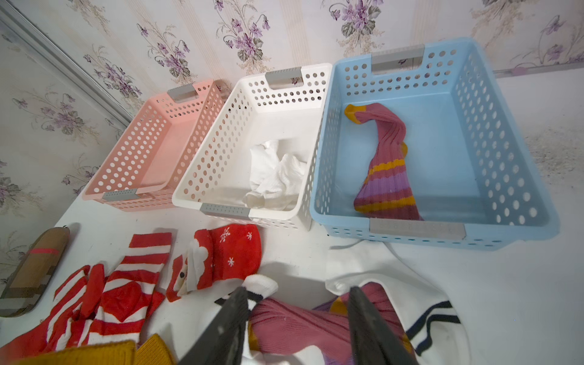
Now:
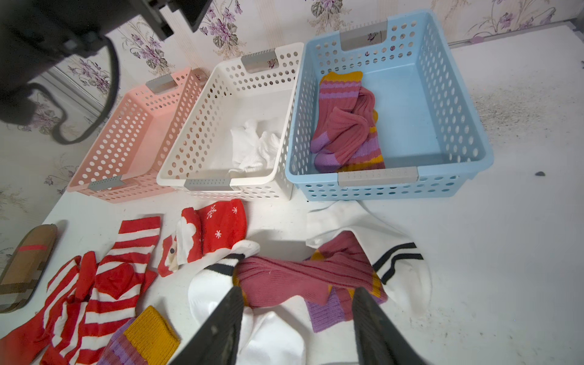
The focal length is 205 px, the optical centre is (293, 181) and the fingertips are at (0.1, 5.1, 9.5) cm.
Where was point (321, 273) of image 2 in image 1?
[345, 333]
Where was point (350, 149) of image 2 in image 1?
[379, 186]
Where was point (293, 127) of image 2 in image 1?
[319, 160]
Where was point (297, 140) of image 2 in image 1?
[322, 172]
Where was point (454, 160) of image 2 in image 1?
[501, 213]
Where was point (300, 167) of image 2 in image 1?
[324, 200]
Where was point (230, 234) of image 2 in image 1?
[243, 264]
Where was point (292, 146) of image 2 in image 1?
[317, 181]
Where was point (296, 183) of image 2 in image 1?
[321, 223]
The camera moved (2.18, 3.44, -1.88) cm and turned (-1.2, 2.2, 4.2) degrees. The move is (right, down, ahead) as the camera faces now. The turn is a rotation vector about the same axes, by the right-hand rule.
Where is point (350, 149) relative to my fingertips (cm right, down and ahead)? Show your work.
Same point in image 1: (379, 186)
Lens distortion: small, but non-square pixels can throw off triangulation
Depth by eye ≈ 29.3 cm
Right of the camera ≈ 8.1 cm
Down from the camera ≈ -4.2 cm
From the fingertips = (right, down, depth) - fingertips = (8.1, -4.2, 29.3) - (0.1, 5.1, 9.5) = (8.0, -9.3, 19.8) cm
Is that point where the fingertips would close? no
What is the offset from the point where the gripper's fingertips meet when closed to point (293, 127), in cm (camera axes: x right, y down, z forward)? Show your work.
Same point in image 1: (319, 160)
Lens distortion: small, but non-square pixels can throw off triangulation
Depth by eye ≈ 28.9 cm
Right of the camera ≈ 0.0 cm
Down from the camera ≈ -7.0 cm
From the fingertips = (right, down, depth) - fingertips = (0.0, -7.0, 28.9) - (0.1, 5.1, 9.5) = (-0.1, -12.1, 19.4) cm
Is that point where the fingertips would close? no
